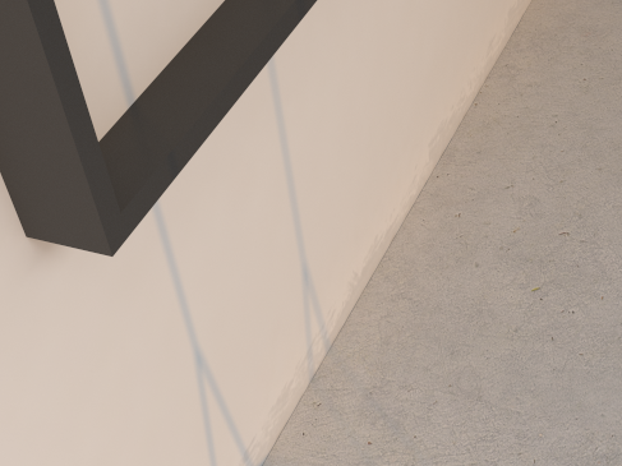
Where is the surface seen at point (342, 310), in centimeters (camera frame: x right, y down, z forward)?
(6, 15, 211)

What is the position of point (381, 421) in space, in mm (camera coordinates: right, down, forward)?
(121, 326, 1934)

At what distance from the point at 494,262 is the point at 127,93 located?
3.57ft

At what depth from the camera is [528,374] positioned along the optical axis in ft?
6.48

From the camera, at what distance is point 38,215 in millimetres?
1173

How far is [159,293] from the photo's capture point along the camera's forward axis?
4.85ft

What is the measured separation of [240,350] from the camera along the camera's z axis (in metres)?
1.73

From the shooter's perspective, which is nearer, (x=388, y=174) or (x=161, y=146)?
(x=161, y=146)

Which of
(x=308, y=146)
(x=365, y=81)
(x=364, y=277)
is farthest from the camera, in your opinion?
(x=364, y=277)

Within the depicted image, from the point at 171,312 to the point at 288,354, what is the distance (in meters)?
0.43

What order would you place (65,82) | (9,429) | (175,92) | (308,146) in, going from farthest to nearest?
(308,146), (175,92), (9,429), (65,82)

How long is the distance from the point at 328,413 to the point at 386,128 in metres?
0.55

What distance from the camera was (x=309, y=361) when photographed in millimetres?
2007

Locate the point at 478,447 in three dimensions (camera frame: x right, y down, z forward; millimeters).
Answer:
(282, 359, 1865)

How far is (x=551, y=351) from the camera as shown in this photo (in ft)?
6.60

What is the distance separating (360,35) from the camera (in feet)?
6.39

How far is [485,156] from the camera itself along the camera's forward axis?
2472mm

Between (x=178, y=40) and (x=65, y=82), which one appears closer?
(x=65, y=82)

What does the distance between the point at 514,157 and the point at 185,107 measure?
1293 millimetres

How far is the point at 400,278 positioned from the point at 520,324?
0.26 metres

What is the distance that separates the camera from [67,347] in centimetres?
131

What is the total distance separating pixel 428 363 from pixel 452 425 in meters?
0.16

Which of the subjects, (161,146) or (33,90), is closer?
(33,90)
